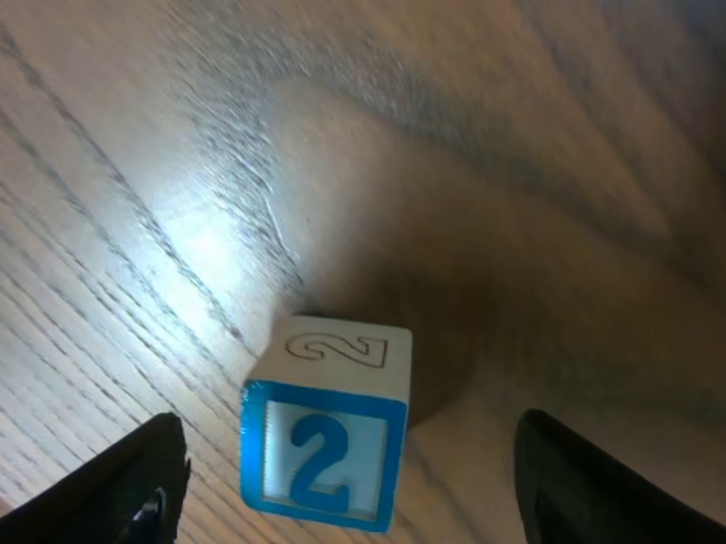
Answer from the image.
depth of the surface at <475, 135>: 0.097 meters.
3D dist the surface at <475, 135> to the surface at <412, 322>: 0.042 meters.
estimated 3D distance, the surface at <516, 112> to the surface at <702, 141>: 0.034 meters.
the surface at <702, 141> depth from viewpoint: 0.093 meters.
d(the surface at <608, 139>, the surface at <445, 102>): 0.032 meters.
